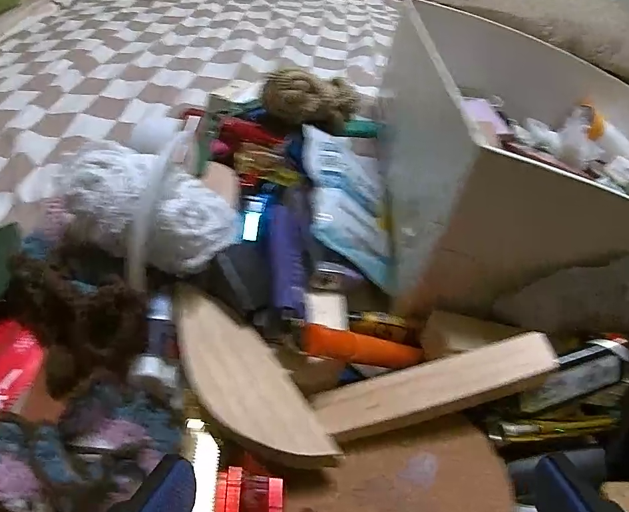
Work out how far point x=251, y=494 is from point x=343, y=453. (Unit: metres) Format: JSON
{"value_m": 0.039}

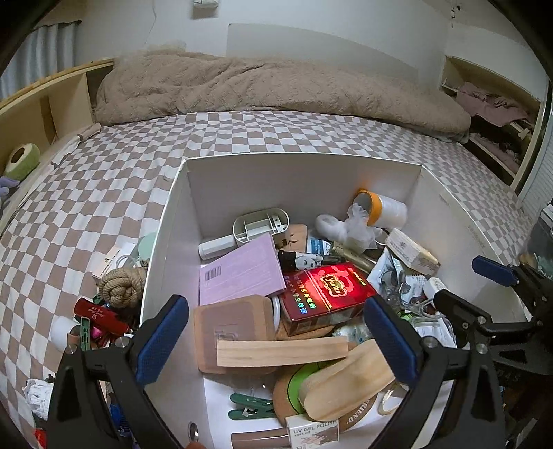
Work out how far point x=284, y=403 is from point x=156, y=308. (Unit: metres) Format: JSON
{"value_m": 0.120}

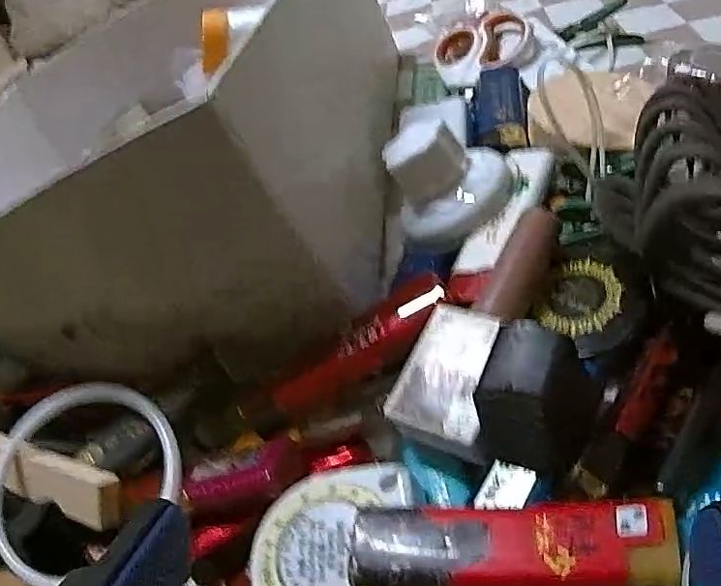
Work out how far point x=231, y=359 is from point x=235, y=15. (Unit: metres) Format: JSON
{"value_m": 0.236}

